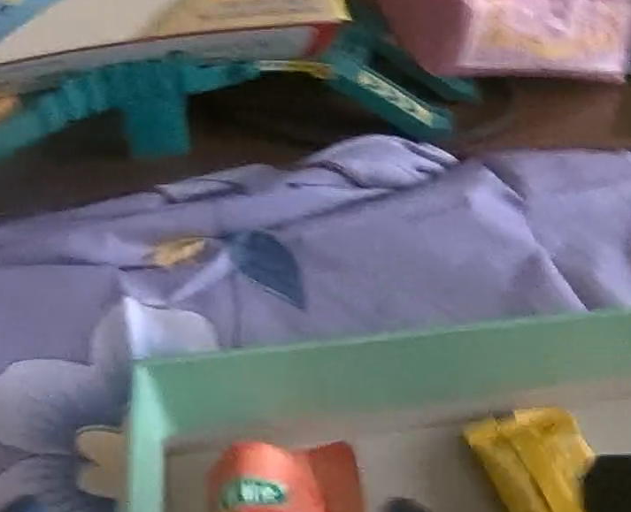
Q1. Please compare pixel [351, 271] and pixel [311, 390] and say which is nearer to the camera.
A1. pixel [311, 390]

Q2. From where this photo was taken, how far away is the purple cloth at [381, 240]? Use inches.
A2. 14 inches

Q3. Give me the depth of pixel [273, 330]. Use inches.
A3. 13 inches

Q4. Can you estimate how far the purple cloth at [381, 240] is from pixel [169, 323]? Use inches.
A4. 5 inches

